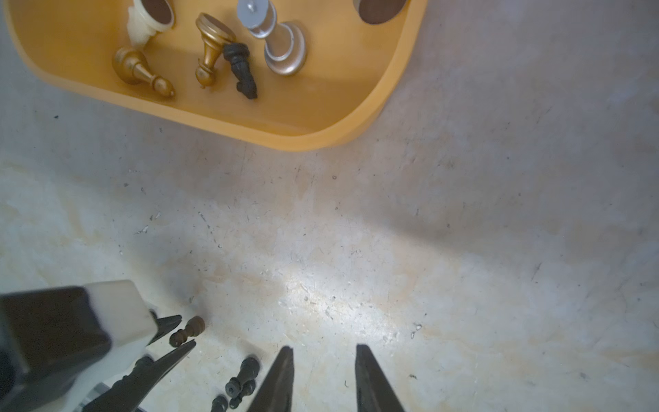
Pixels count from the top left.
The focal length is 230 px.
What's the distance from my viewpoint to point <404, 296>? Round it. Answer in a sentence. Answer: The camera is 16 cm from point <404, 296>.
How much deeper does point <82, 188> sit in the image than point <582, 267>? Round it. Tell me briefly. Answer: 10 cm more distance.
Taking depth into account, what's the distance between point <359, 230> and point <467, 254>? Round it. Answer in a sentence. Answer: It's about 7 cm.
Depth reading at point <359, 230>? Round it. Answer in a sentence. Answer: Its depth is about 16 cm.
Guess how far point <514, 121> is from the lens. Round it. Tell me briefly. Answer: About 13 cm.
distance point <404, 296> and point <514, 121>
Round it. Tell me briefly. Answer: Straight line: 12 cm.
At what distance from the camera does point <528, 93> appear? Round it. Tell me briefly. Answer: Depth: 13 cm.
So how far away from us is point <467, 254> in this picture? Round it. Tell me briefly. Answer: Close to 15 cm.
